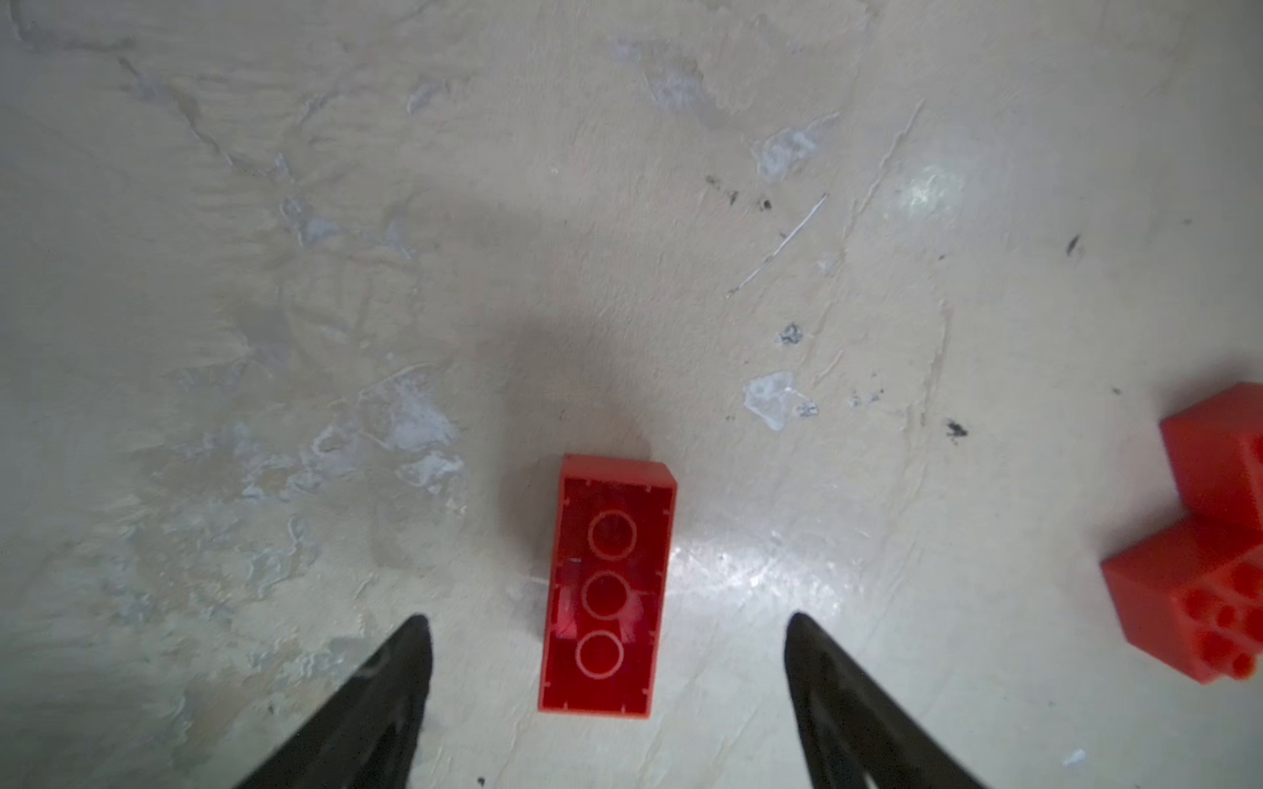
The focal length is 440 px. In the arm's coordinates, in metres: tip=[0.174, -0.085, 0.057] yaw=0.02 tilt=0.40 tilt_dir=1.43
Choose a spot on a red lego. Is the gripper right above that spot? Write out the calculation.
Red lego: pixel (612, 549)
Where the gripper would land: (596, 574)
Gap right in the picture ≈ 0.004 m
Gap up in the picture ≈ 0.007 m
Picture right, in the arm's axes = (cos(yaw), sin(yaw)) = (cos(0.02), sin(0.02)) = (1.000, 0.020)
Picture up, in the arm's axes = (-sin(yaw), cos(yaw)) = (-0.020, 1.000)
Move = gap right × picture right + gap up × picture up = 0.004 × (1.000, 0.020) + 0.007 × (-0.020, 1.000) = (0.004, 0.007) m
Goal = tip + move = (0.174, -0.085) + (0.004, 0.007) = (0.178, -0.078) m
Distance to move = √(0.004² + 0.007²) = 0.008 m
Lined up (within 0.02 m)? 0.008 < 0.02, so yes
